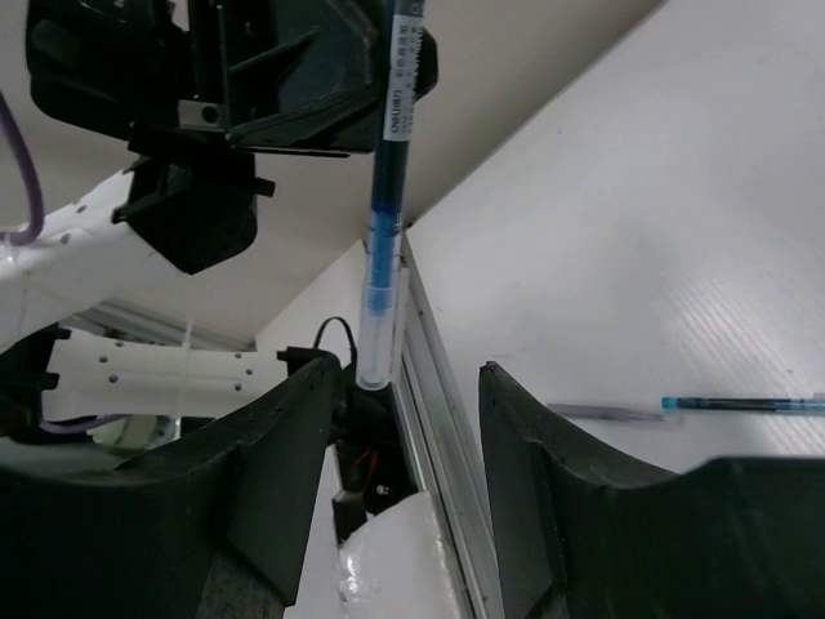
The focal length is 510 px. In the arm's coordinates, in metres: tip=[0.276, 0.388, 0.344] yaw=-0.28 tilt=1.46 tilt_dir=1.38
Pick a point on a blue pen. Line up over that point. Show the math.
Blue pen: pixel (377, 290)
Going straight down, the gripper lands at: (702, 517)
Offset right in the image ~ -0.005 m
Offset up in the image ~ 0.026 m
Image right, in the arm's axes = (cos(yaw), sin(yaw)) = (cos(-0.28), sin(-0.28)) = (0.961, -0.276)
Image up, in the arm's axes = (-sin(yaw), cos(yaw)) = (0.276, 0.961)
Move = offset right * image right + offset up * image up = -0.005 * (0.961, -0.276) + 0.026 * (0.276, 0.961) = (0.002, 0.026) m
Target = tip + move = (0.276, 0.388) + (0.002, 0.026) = (0.278, 0.414) m
Length of the move = sqrt(0.002**2 + 0.026**2) = 0.026 m
Already lined up (within 0.02 m)? 0.026 >= 0.02, so no
